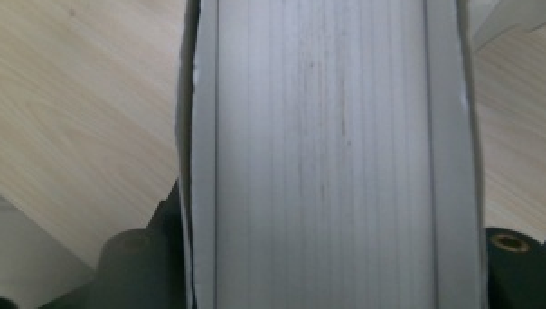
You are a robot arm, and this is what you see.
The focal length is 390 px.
Of the spot at (380, 127) and the spot at (472, 46), the camera is farther from the spot at (472, 46).
The spot at (64, 224) is at a depth of 11.7 inches.
Measured from the camera, the spot at (490, 143) is 11.4 inches away.
Of the spot at (264, 123) and the spot at (85, 212), the lower depth value goes to the spot at (264, 123).
The depth of the spot at (536, 293) is 2.5 inches.
